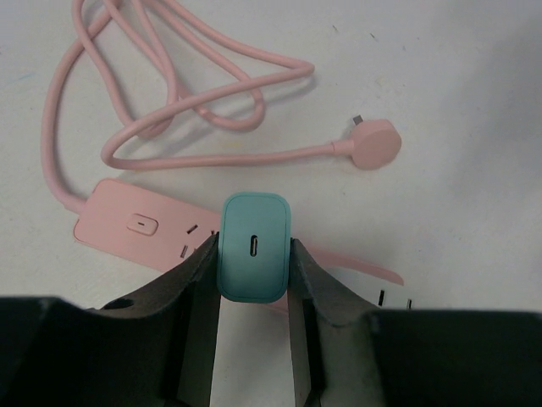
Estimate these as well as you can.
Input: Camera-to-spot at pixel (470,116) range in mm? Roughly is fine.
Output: 284
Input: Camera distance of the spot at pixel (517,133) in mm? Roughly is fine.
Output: 284
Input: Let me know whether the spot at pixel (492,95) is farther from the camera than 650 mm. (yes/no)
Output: No
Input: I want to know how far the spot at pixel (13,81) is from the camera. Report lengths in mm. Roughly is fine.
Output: 251
